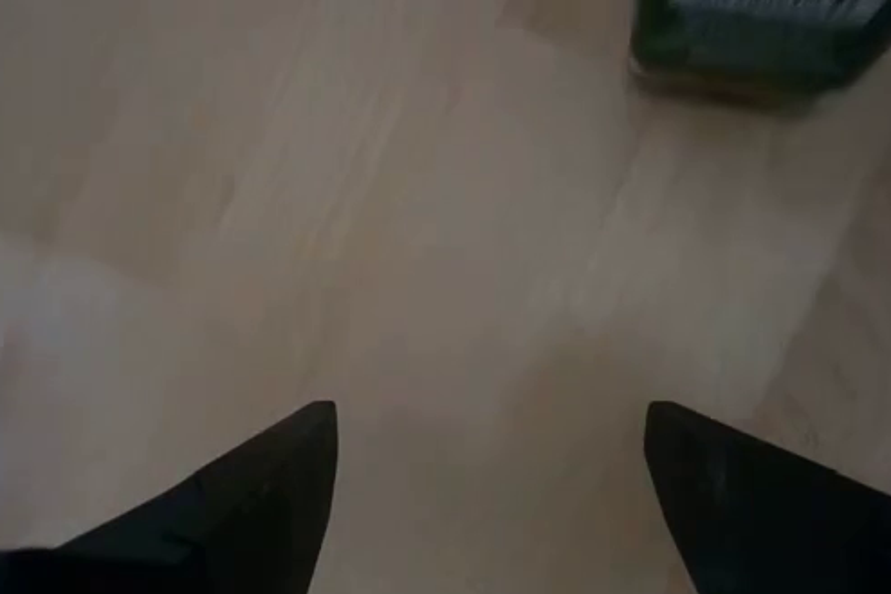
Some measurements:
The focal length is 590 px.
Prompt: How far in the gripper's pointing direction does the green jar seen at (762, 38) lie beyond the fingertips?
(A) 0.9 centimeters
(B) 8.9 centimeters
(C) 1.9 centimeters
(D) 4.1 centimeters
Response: C

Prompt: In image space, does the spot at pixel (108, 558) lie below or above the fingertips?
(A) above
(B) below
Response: B

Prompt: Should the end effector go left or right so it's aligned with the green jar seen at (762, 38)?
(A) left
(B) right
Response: B

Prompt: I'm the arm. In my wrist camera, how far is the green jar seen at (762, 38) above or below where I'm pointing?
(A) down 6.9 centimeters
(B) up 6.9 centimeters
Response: B

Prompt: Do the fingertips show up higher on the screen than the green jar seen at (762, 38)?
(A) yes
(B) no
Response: B

